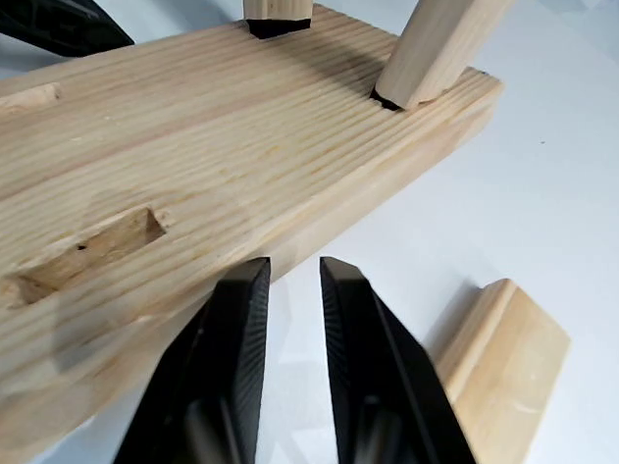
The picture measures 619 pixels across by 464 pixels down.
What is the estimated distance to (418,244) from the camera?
0.156 meters

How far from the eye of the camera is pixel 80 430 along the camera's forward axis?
0.296 ft

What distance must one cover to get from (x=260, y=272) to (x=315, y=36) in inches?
5.97

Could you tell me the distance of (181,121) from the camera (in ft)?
0.396

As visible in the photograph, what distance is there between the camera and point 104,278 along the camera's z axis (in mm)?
84

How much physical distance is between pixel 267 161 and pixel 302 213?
26 mm

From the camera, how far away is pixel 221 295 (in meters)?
0.079

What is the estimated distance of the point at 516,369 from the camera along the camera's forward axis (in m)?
0.117

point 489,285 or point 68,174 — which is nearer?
point 68,174

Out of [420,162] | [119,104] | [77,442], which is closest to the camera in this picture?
[77,442]

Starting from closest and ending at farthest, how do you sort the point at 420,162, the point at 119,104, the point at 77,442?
the point at 77,442 → the point at 119,104 → the point at 420,162

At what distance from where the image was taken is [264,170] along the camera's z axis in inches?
4.47

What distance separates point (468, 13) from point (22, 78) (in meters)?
0.175

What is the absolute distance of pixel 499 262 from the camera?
0.161m

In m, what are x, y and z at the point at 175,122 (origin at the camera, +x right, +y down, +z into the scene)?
(-0.053, -0.043, 0.120)

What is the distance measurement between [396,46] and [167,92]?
0.100 metres

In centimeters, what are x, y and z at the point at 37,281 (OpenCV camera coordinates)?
(-7.9, 1.4, 8.3)

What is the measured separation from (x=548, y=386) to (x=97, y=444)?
0.165 metres

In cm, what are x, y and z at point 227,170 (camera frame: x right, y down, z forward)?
(-3.0, -2.3, 11.1)

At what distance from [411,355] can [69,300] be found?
0.089m

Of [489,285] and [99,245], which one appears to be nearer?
[99,245]

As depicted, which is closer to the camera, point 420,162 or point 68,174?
point 68,174

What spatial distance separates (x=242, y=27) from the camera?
17.1cm
